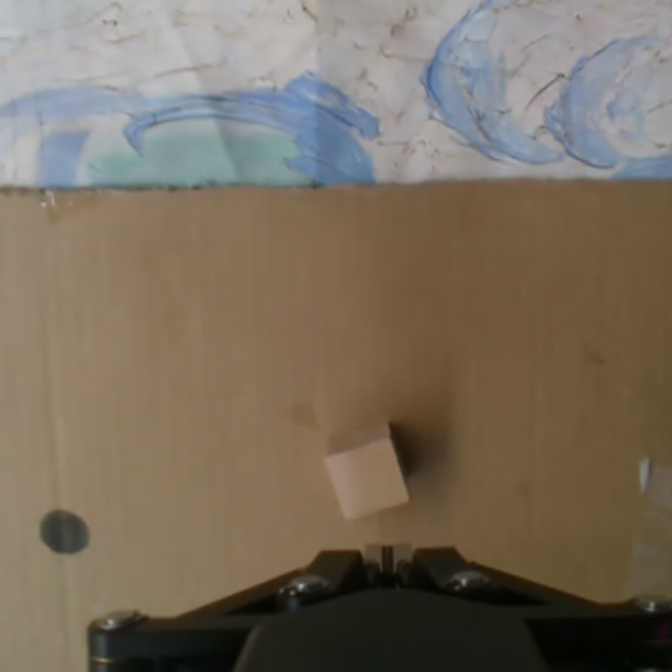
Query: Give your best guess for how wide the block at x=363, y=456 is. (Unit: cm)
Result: about 2.9 cm
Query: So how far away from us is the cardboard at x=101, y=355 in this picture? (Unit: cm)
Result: about 38.1 cm
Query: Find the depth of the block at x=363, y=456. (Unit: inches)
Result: about 14.4 in
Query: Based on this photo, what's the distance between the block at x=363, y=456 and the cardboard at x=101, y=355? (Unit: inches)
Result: about 5.0 in
